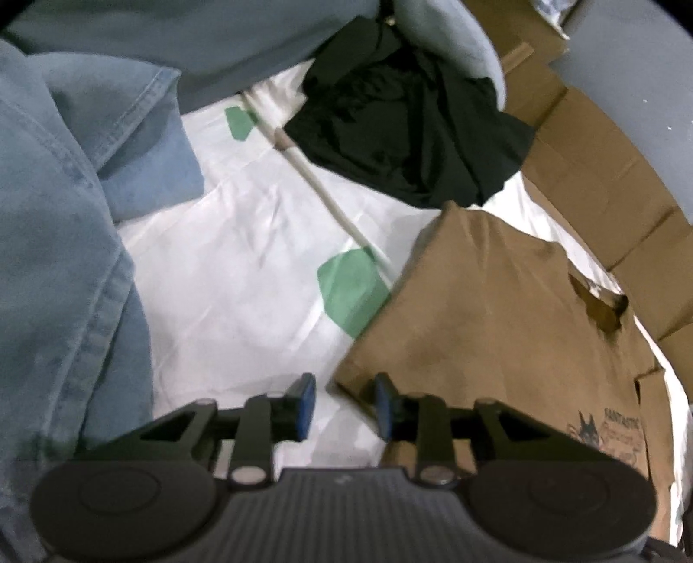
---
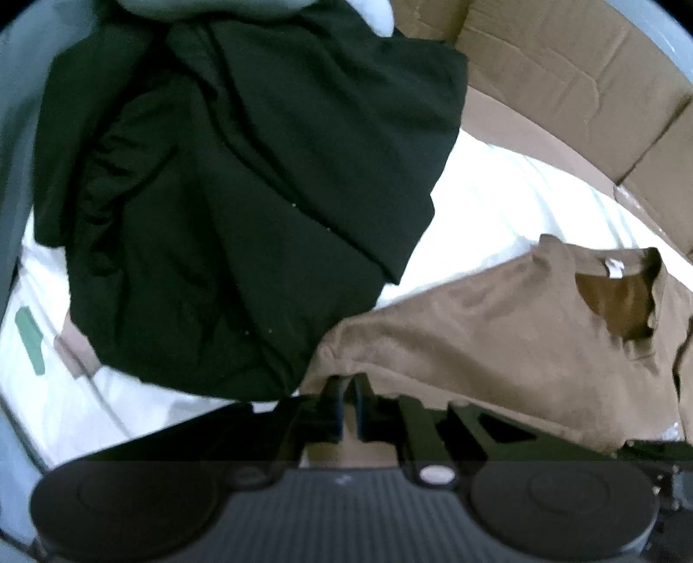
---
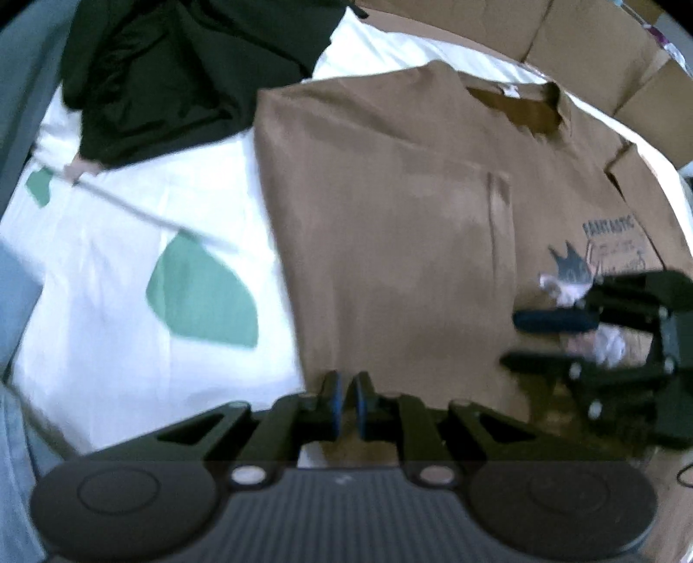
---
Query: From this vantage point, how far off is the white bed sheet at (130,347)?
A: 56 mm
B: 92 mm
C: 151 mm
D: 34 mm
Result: C
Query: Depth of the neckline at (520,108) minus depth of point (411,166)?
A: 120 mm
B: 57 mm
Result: B
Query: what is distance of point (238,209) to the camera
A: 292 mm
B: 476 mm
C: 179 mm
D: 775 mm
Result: C
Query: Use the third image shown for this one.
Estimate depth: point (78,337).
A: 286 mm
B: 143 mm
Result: B
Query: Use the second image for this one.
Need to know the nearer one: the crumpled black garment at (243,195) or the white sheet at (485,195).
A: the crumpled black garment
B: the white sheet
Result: A
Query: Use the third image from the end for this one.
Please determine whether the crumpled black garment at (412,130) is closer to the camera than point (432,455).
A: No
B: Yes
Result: A
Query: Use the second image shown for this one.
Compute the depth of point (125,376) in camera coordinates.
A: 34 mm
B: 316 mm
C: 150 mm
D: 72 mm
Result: C
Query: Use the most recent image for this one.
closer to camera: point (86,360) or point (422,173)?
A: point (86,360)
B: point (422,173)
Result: A
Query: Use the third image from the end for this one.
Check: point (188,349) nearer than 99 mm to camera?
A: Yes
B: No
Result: B
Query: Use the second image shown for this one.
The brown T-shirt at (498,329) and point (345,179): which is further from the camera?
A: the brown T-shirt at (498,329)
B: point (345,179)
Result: A
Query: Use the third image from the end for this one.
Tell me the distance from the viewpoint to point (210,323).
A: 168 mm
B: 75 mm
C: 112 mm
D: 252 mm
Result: A
